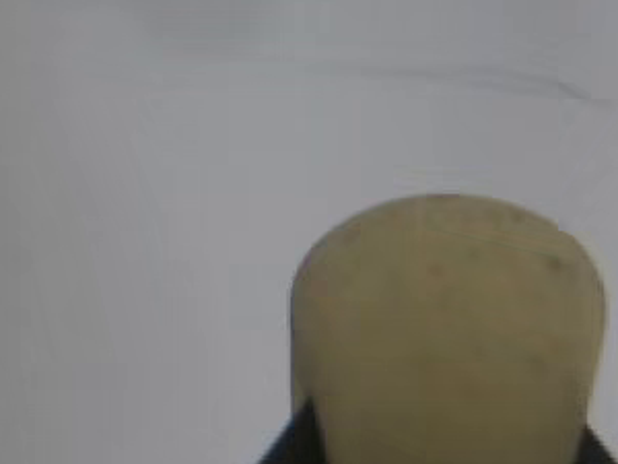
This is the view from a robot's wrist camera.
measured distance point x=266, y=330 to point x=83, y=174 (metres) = 0.072
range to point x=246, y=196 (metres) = 0.321
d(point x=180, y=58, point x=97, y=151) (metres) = 0.037
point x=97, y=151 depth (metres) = 0.326
